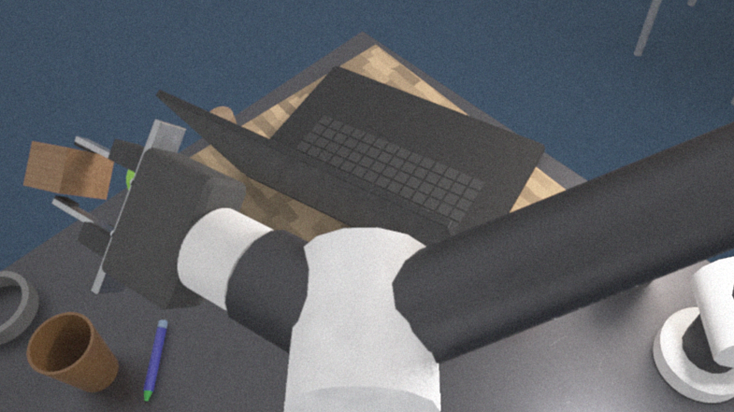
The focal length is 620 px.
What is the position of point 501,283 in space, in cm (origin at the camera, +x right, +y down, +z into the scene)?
(6.3, 3.6, 28.6)

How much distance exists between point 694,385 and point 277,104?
67.7 cm

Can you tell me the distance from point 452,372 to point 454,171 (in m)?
0.278

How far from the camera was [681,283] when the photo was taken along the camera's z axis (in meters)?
0.736

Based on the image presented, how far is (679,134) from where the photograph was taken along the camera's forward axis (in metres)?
2.041

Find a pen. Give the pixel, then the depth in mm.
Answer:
(154, 360), 727 mm

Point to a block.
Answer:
[67,171]

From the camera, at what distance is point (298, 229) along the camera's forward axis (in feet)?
2.709

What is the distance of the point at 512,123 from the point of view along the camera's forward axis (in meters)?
2.127

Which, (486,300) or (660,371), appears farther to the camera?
(660,371)

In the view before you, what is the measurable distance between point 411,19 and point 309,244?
230.3 cm

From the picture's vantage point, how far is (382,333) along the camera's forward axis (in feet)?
0.926

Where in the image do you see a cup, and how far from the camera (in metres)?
(67, 348), 0.714 metres

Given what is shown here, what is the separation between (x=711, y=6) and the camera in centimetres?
238.8

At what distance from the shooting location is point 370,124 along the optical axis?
906 mm

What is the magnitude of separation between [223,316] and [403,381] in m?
0.529

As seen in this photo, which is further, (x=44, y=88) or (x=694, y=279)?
(x=44, y=88)

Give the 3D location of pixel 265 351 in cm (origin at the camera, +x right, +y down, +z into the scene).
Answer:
(-12.0, 17.2, 73.2)

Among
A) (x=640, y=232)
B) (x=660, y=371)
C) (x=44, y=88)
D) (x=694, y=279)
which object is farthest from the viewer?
(x=44, y=88)

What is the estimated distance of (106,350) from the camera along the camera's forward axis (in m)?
0.699
